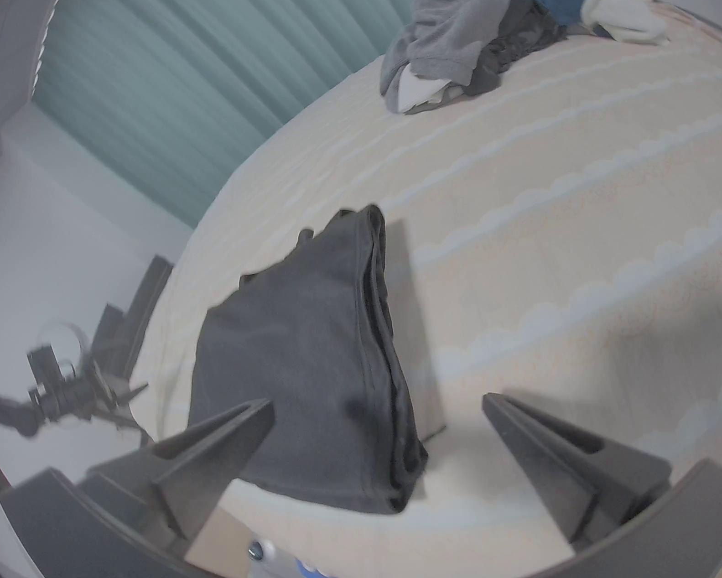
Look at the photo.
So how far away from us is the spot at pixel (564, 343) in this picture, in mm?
Looks like 89 mm.
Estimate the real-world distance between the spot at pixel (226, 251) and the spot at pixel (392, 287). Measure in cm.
Straight line: 45 cm.
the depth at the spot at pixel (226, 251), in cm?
Estimated at 48 cm.
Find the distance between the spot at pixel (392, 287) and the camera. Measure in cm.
I'd estimate 17 cm.
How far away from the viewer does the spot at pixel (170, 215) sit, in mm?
2053 mm, roughly.
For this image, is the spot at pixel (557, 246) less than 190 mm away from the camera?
Yes
